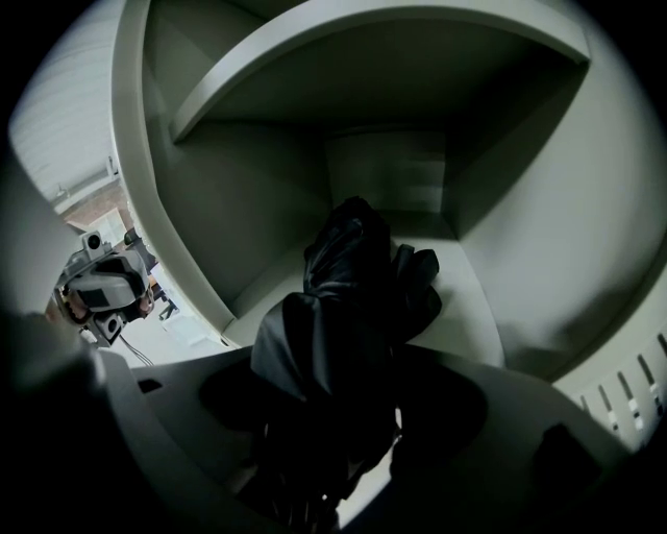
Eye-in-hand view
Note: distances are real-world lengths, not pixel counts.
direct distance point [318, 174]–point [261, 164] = 18.7 centimeters.
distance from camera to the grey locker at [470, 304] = 12.7 centimeters.
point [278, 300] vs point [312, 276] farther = Point [278, 300].
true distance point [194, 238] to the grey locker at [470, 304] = 28.3 centimeters.
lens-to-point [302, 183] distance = 29.1 centimeters.
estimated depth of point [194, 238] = 12.5 centimeters.
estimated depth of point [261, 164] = 18.9 centimeters.
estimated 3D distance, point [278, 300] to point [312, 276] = 7.4 centimeters.
